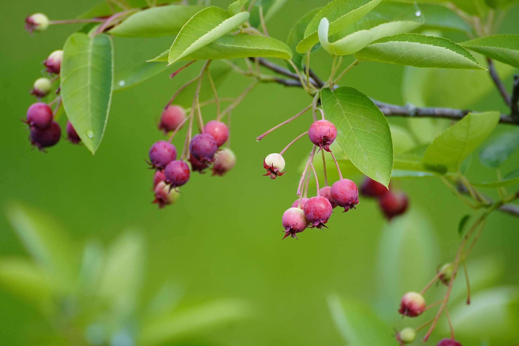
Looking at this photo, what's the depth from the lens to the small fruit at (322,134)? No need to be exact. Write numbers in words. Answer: Nine inches
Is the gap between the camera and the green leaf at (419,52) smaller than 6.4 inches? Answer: No
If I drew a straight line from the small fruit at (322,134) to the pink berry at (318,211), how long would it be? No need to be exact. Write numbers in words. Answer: One inch
